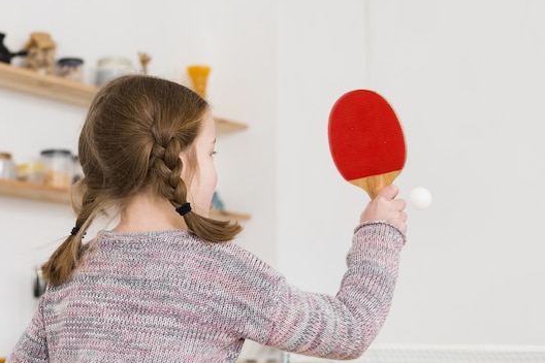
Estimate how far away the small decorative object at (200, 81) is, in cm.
476.6
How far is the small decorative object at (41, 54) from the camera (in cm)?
406.2
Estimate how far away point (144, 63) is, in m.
4.410
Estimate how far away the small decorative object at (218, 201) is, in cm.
468.8
